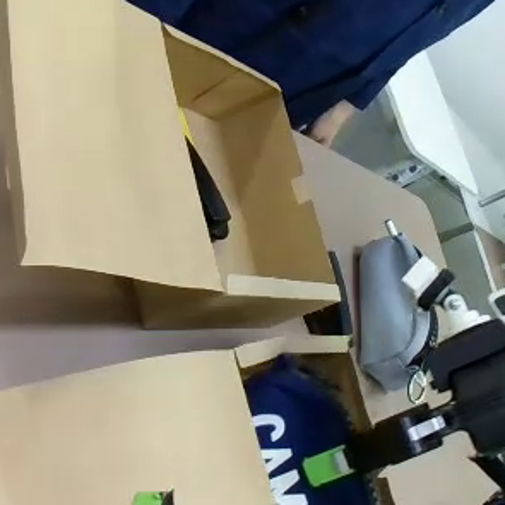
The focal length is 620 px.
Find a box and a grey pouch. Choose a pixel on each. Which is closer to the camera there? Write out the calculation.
Box: at (98, 77), depth ≈ 35.2 cm
Grey pouch: at (396, 327), depth ≈ 76.1 cm
Depths: 35.2 < 76.1
Closer to the camera: box
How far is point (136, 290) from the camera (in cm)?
47.4
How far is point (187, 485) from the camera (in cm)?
35.3
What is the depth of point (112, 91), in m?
0.365
